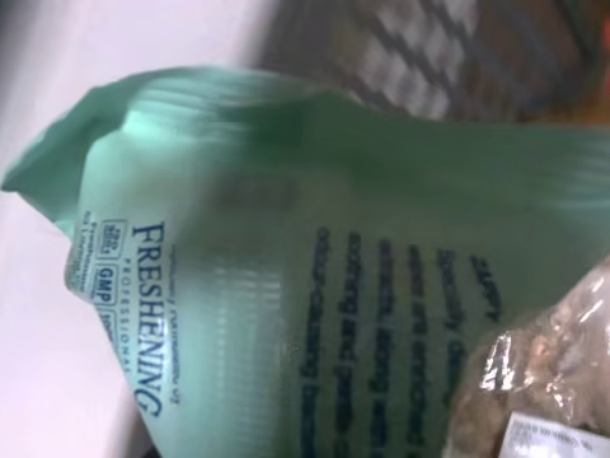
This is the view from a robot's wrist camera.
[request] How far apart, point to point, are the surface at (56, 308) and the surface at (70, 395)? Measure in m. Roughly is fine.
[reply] ~0.06 m.
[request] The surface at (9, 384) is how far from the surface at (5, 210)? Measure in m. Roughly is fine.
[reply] ~0.11 m.
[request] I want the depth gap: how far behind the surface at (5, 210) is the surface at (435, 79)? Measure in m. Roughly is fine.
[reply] ~0.05 m.
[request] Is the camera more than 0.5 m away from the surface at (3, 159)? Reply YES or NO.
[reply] NO.
